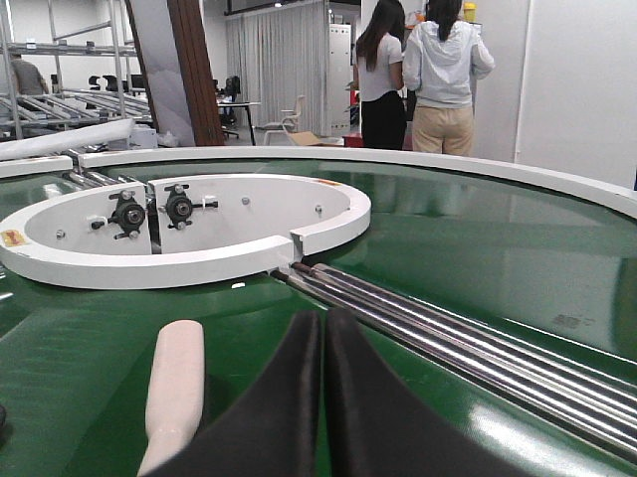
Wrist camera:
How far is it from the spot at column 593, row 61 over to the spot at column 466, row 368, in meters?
2.980 meters
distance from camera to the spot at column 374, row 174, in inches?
55.1 inches
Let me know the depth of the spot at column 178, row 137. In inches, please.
85.8 inches
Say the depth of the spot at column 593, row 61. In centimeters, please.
284.5 centimeters
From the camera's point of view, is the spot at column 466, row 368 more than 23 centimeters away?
Yes
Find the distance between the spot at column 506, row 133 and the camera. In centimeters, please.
331.9 centimeters
